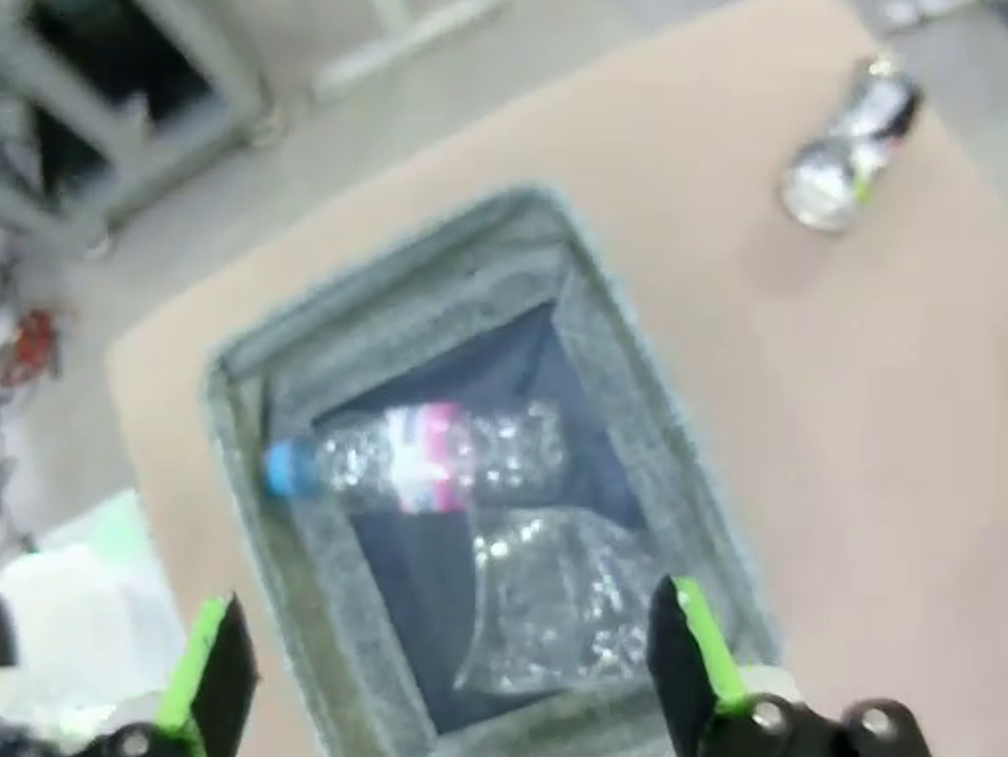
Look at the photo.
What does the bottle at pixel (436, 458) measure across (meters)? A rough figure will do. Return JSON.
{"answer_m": 0.06}
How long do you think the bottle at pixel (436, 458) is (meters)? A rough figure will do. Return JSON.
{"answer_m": 0.17}
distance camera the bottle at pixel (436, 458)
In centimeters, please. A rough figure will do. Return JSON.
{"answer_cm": 37}
